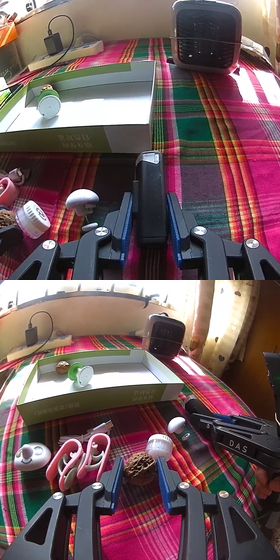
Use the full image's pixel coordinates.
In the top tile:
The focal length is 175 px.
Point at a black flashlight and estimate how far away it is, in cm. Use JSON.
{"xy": [151, 199], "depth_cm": 10.5}
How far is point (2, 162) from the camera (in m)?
0.175
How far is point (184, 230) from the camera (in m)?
0.079
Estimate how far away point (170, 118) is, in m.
0.195
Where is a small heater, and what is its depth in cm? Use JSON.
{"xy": [206, 38], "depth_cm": 21.6}
